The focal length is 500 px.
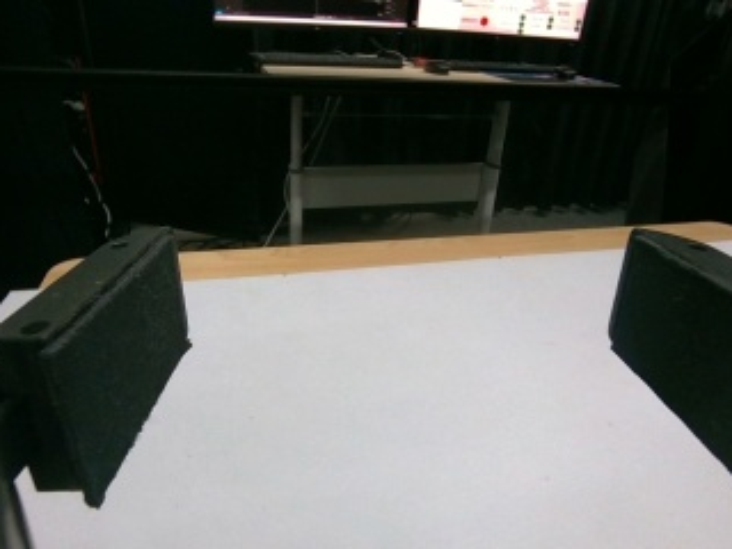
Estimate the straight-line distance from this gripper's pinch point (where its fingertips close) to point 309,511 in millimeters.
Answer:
152

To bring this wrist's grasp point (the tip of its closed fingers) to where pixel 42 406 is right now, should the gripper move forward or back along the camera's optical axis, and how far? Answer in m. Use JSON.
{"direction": "back", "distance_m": 0.046}

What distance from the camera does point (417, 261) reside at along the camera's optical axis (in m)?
0.479

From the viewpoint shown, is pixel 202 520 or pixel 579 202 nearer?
pixel 202 520

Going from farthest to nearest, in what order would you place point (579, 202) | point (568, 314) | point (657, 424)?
point (579, 202) > point (568, 314) > point (657, 424)

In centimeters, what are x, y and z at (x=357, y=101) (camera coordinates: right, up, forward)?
(-3.3, 72.3, 207.8)

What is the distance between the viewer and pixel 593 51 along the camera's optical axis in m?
2.312

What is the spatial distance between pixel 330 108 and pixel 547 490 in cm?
198.3

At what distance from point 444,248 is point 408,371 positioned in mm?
231

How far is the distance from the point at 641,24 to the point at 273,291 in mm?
2611

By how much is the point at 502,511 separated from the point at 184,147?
6.473 ft

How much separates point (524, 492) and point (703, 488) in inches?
3.58

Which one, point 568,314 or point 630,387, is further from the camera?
point 568,314

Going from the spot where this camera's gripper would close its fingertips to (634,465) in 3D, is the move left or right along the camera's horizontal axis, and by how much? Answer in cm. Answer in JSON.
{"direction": "right", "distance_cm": 12.9}

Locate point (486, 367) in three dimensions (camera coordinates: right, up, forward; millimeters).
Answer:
(78, -60, 322)

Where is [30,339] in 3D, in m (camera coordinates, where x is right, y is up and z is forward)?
(-0.043, -0.008, 0.063)

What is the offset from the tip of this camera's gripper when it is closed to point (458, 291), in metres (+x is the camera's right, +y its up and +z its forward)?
(0.067, -0.012, 0.298)

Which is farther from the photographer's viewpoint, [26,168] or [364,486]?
[26,168]

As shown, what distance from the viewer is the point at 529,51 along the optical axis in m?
1.910

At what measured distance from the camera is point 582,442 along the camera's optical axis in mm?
266

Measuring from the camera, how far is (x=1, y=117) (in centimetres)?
112.1

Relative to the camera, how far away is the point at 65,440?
68mm

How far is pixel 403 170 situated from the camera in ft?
5.774

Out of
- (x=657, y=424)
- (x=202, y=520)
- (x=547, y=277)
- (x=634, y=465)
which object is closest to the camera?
(x=202, y=520)

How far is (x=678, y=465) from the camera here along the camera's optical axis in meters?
0.255

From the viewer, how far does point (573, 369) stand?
1.064 ft

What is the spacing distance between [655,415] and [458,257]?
0.246m
